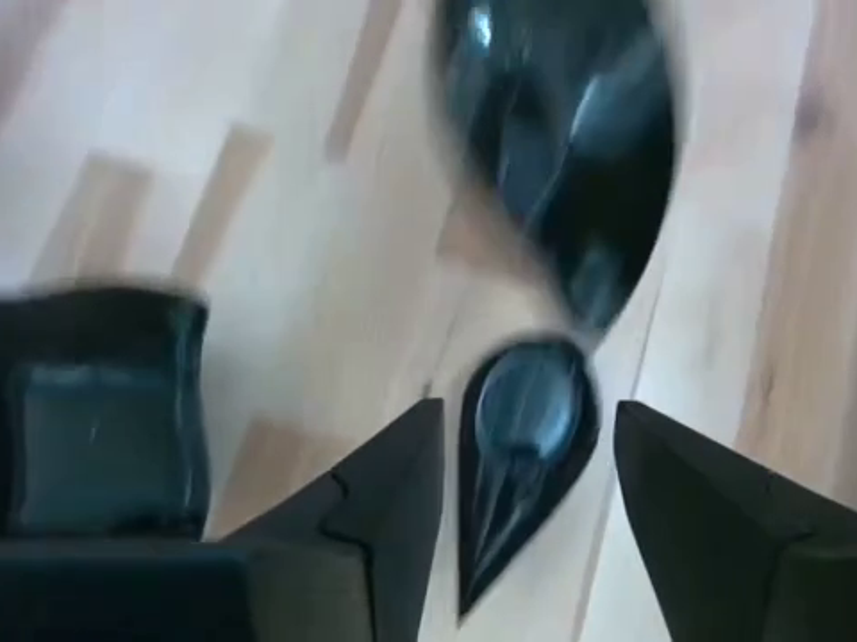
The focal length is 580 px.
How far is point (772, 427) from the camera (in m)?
0.23
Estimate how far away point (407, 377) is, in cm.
21.2
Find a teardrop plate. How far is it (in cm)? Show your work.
Location: (518, 428)
Opposite edges: (459, 477), (575, 477)
Span in pixels = 575 - 459 = 116 px
Physical span ≈ 4.2 cm
Depth = focal length × physical span / span in pixels = 580 × 4.2 / 116 = 21.0 cm
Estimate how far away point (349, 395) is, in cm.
20.8
